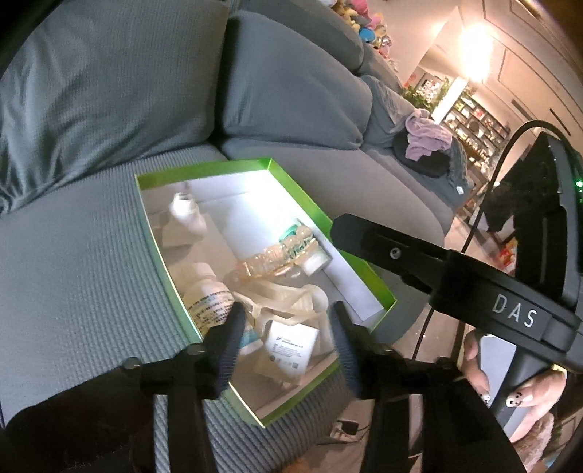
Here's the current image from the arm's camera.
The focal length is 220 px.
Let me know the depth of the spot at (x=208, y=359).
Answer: 7.3 centimeters.
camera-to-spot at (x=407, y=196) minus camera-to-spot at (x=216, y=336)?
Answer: 65.3 centimeters.
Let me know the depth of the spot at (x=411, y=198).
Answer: 75.6 centimeters.
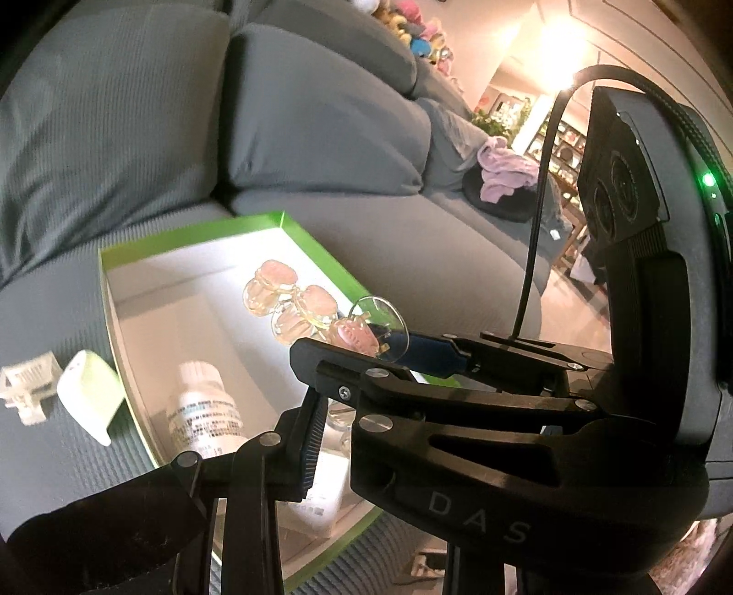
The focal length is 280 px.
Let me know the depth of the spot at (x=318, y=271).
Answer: 28.0 centimeters.
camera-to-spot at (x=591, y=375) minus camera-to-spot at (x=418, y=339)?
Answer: -4.8 centimeters.
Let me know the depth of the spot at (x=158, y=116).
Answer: 22.5 centimeters.
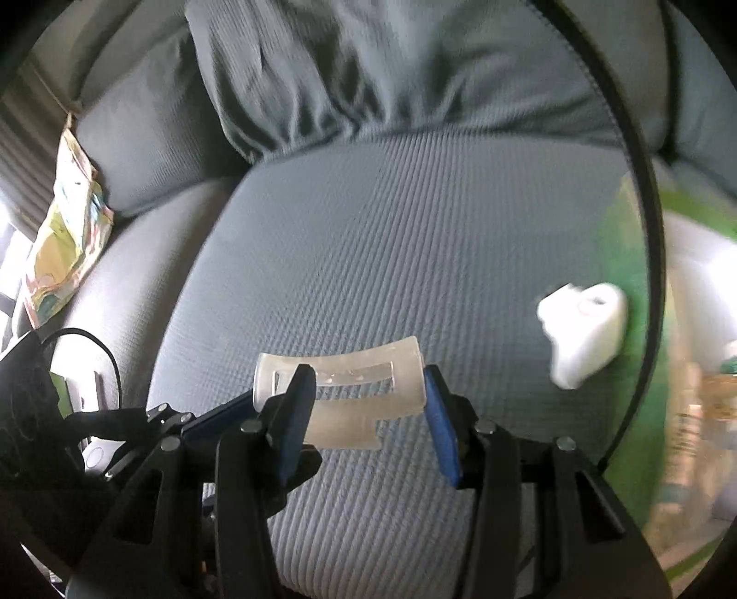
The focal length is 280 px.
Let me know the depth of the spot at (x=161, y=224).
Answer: 41.0 centimeters.
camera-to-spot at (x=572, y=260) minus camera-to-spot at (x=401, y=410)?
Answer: 5.3 centimeters.
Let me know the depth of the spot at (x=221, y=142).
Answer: 37.3 centimeters.
